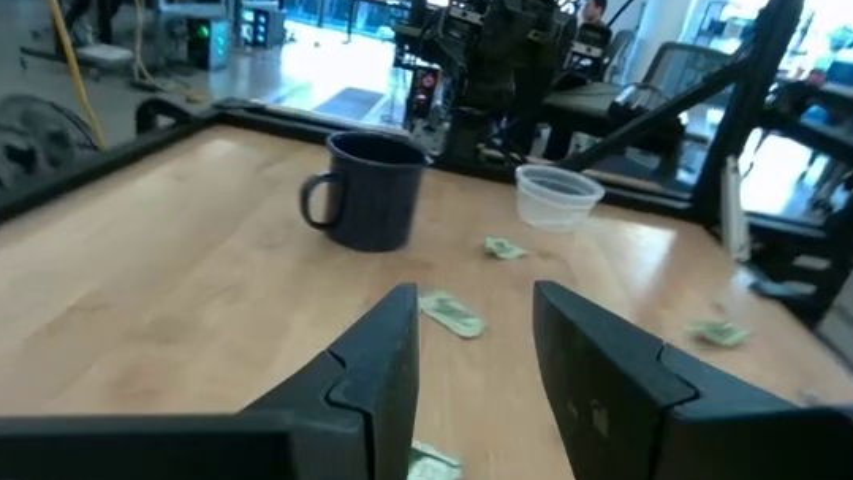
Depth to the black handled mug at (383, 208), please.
47.6 cm
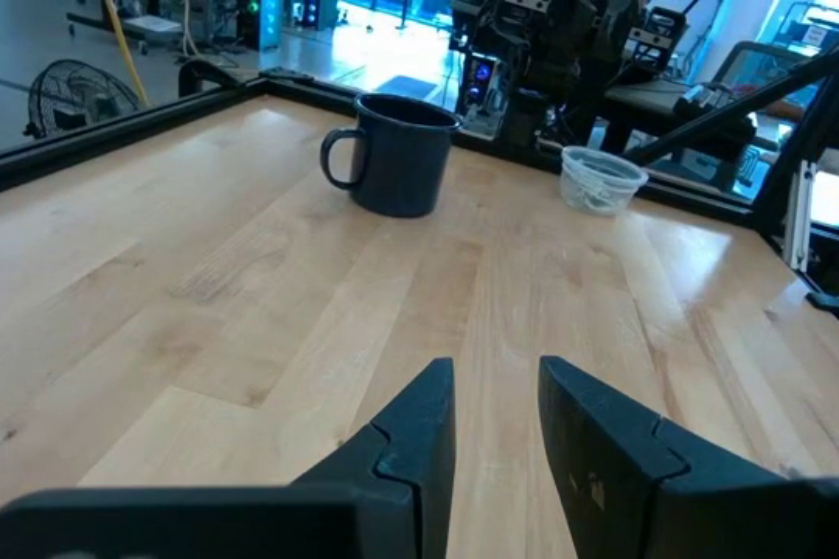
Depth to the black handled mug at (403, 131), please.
43.1 cm
